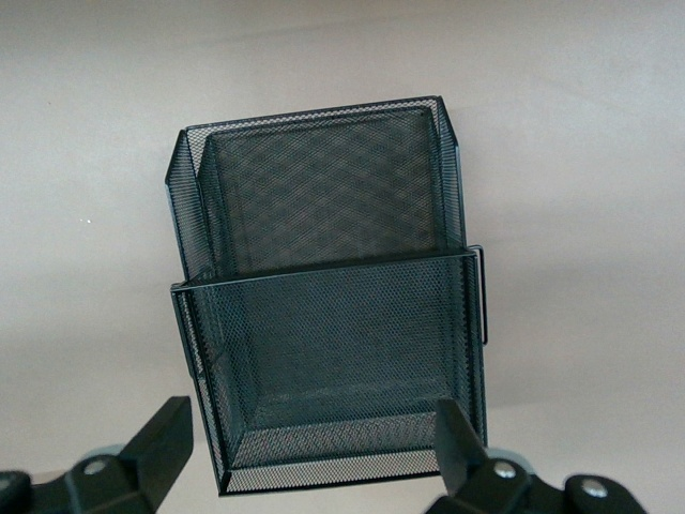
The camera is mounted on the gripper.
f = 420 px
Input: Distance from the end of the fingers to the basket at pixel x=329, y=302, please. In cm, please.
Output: I'd put it at 31.6 centimeters.
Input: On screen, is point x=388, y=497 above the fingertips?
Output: No.
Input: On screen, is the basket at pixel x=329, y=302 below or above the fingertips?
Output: The basket at pixel x=329, y=302 appears above the fingertips in the image.
